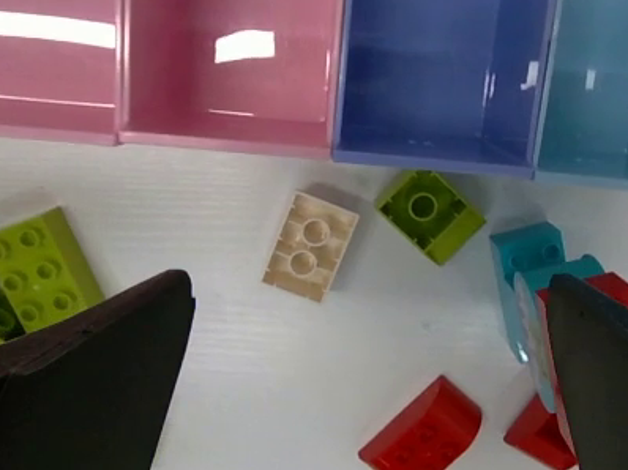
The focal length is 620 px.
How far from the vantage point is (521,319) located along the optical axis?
271 mm

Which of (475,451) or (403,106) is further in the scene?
(475,451)

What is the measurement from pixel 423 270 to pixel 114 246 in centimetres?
15.0

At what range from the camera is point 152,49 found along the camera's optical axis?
0.788 ft

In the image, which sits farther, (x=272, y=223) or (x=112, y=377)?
(x=272, y=223)

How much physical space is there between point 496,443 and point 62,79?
0.931 ft

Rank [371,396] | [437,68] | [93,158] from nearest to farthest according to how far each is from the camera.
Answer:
[437,68], [93,158], [371,396]

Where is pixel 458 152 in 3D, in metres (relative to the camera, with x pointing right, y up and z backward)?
(0.058, 0.033, -0.244)

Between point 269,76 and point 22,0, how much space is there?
109 mm

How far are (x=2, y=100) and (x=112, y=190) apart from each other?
6.0 cm

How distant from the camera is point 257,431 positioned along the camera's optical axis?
1.101 ft

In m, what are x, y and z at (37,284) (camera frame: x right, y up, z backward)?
(-0.124, -0.022, -0.297)

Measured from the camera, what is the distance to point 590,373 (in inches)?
4.38

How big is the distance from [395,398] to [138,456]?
8.67 inches

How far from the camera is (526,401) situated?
0.326 meters

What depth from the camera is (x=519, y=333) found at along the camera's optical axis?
11.20 inches

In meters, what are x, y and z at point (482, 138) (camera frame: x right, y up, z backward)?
(0.079, 0.046, -0.283)

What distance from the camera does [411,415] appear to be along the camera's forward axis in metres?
0.320

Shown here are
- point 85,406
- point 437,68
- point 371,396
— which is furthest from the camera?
point 371,396

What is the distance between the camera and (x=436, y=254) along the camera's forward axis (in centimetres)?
28.8

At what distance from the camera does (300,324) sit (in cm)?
31.8

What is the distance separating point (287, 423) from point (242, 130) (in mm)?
166

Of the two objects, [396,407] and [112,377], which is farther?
[396,407]
